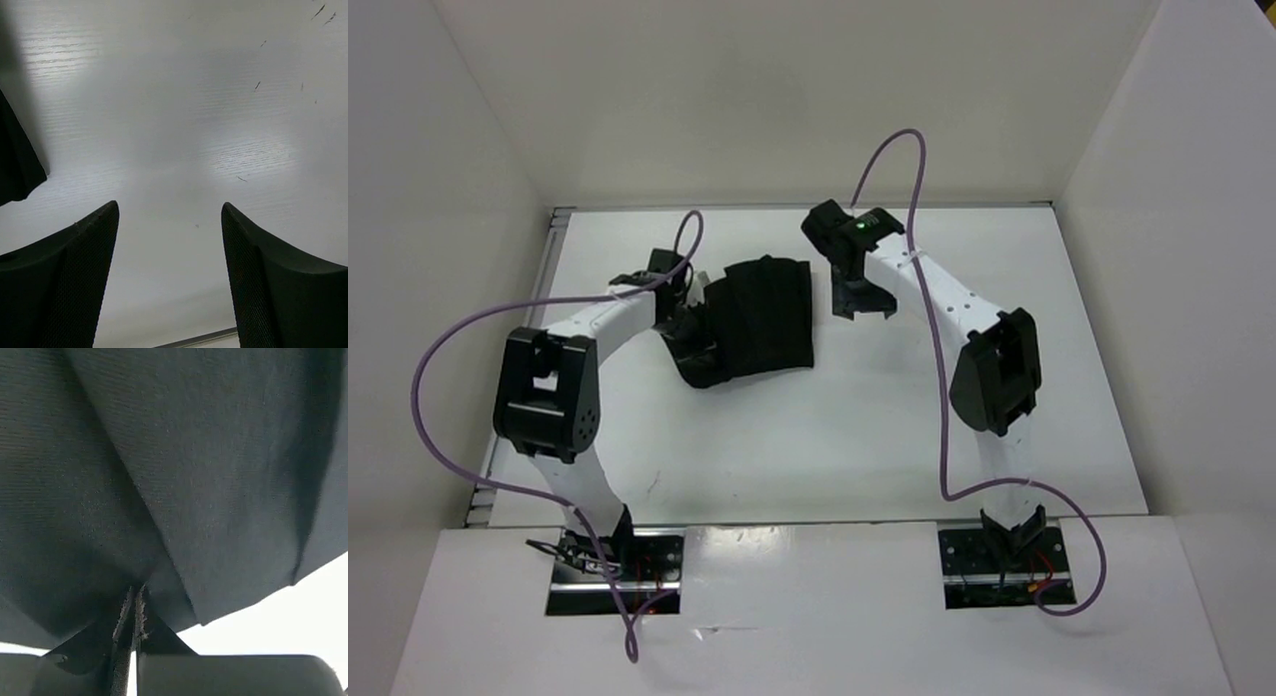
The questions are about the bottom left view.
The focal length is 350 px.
- Along the viewing direction, how far away is the black clothing at (132, 470) in cm? Round it. Tell me briefly.
- That's 10 centimeters.
